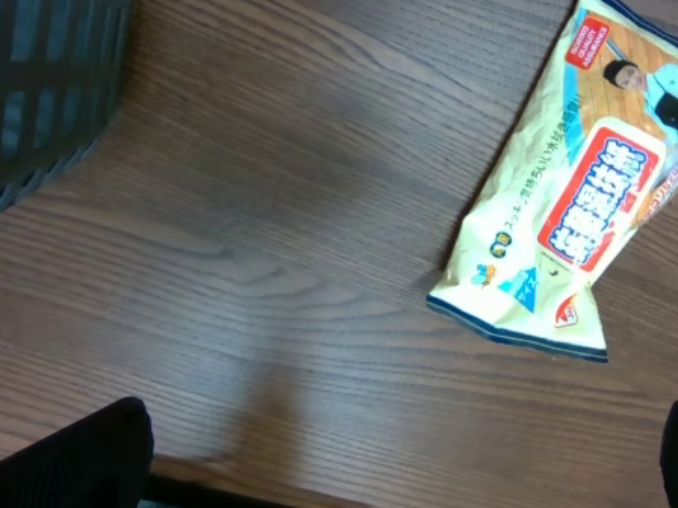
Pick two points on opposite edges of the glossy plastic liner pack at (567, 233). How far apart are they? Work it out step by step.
True span ~ 22.9 cm
Edges: (508, 342), (676, 38)
Span in the image = sqrt((676 - 508)**2 + (342 - 38)**2) = 347 px
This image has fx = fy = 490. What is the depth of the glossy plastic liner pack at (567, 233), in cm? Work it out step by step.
Depth = focal length * true span / span in the image = 490 * 22.9 / 347 = 32.3 cm
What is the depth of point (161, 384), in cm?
35.9
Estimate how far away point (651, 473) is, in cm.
45.3
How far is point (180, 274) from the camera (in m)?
0.334
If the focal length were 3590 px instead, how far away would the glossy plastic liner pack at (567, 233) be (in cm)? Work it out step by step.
Depth = focal length * true span / span in the image = 3590 * 22.9 / 347 = 236.9 cm
